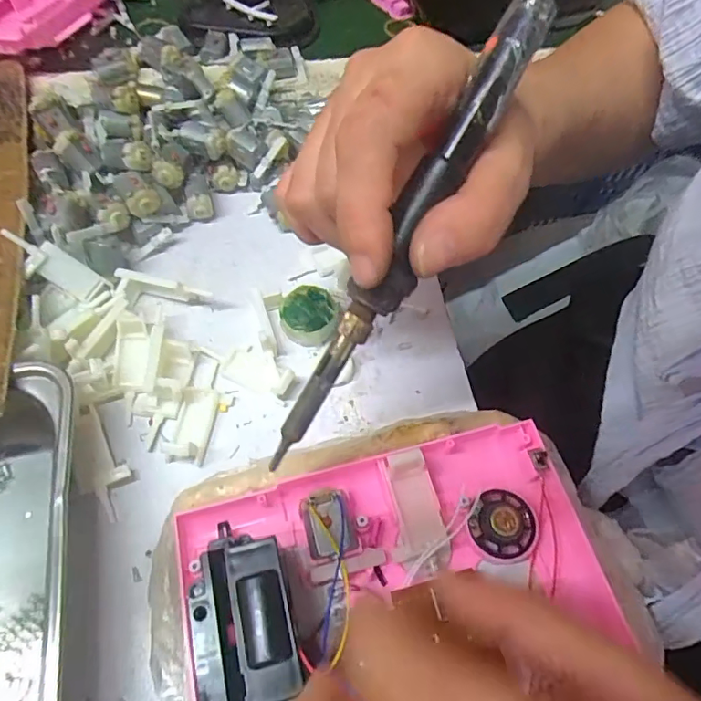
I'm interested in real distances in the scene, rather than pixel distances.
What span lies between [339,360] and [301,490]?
8.0 centimetres

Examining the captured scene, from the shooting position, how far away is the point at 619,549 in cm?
23.1

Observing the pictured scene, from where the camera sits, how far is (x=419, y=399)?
29.1cm

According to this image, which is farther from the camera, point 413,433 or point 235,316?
point 235,316

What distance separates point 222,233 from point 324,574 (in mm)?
229

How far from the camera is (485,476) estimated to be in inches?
9.25

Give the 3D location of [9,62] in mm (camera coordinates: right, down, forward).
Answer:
(-240, -203, 364)

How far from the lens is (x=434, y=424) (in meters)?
0.239

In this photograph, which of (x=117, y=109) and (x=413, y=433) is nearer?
(x=413, y=433)

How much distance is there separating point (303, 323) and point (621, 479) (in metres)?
0.181

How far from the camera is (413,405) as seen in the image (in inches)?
11.38

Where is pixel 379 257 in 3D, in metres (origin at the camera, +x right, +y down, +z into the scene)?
(0.009, -0.028, 0.158)

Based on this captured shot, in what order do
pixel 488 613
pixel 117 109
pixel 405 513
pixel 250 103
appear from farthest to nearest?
pixel 250 103 → pixel 117 109 → pixel 405 513 → pixel 488 613

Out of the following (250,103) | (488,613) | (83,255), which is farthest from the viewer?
(250,103)

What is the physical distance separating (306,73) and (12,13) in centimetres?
23.8

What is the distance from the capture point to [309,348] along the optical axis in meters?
0.303

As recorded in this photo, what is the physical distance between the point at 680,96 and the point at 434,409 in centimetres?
21.4

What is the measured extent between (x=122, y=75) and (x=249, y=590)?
37.1 centimetres

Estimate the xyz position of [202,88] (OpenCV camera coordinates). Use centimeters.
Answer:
(-10.4, -18.4, 36.3)

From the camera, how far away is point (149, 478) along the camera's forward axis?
262mm

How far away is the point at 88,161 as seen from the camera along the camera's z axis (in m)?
0.315

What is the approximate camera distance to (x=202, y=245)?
0.338m

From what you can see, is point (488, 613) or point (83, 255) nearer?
point (488, 613)
